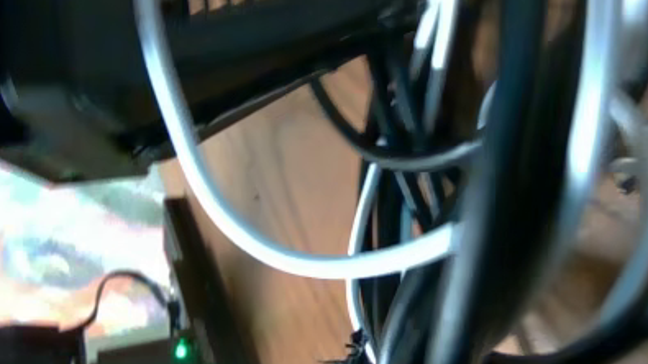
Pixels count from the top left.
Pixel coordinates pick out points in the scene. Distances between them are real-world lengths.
how far away is the spot at (28, 363) from the spot at (153, 110)
Answer:
29.8 cm
Distance between the spot at (100, 207) and the spot at (625, 210) please
Answer:
94.1 cm
Say whether the spot at (601, 274) is located less than 4.8 cm from the camera that shot this.
Answer:
no
what is distance of the spot at (625, 210) to the camera
Answer:
9.0 cm
Compute the depth of the spot at (153, 110) in camera coordinates.
Answer:
9.7 cm
Give the depth of the spot at (100, 207) relative to the camera.
Answer:
93.1 cm
